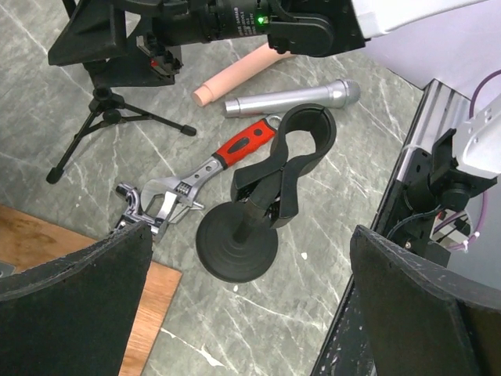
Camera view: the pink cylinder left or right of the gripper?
Left, as far as I can tell.
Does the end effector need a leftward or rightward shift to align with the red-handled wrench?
Left!
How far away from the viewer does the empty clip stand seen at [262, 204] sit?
Estimated at 0.237 metres.
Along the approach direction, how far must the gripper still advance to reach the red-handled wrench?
It's 0.231 metres.
